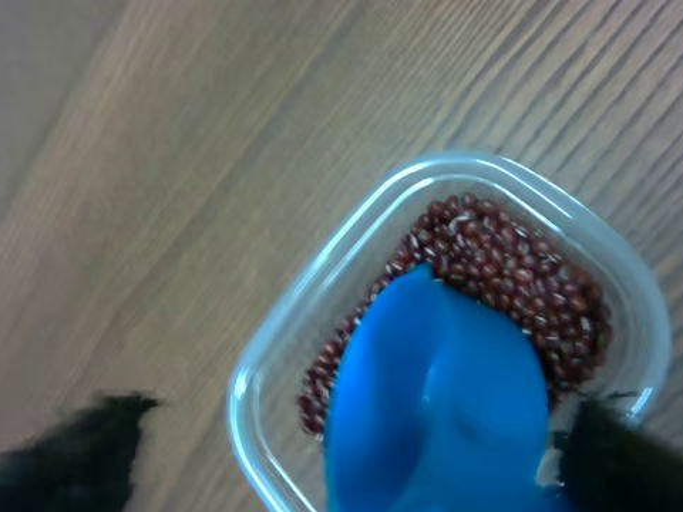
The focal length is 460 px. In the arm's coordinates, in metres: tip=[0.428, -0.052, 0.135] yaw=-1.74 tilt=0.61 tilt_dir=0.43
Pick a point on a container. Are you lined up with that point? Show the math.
Container: at (279, 454)
Spot straight below the gripper: (466, 341)
Error right in the picture ≈ -0.068 m
Error up in the picture ≈ -0.044 m
Picture right, in the arm's axes = (cos(yaw), sin(yaw)) = (cos(-1.74), sin(-1.74)) = (-0.168, -0.986)
Picture up, in the arm's axes = (-sin(yaw), cos(yaw)) = (0.986, -0.168)
Move = error right × picture right + error up × picture up = -0.068 × (-0.168, -0.986) + (-0.044) × (0.986, -0.168) = (-0.032, 0.074) m
New position = tip + move = (0.428, -0.052) + (-0.032, 0.074) = (0.396, 0.022) m
Distance to move = √((-0.032)² + 0.074²) = 0.081 m
Lined up (within 0.02 m)? 0.081 ≥ 0.02, so no
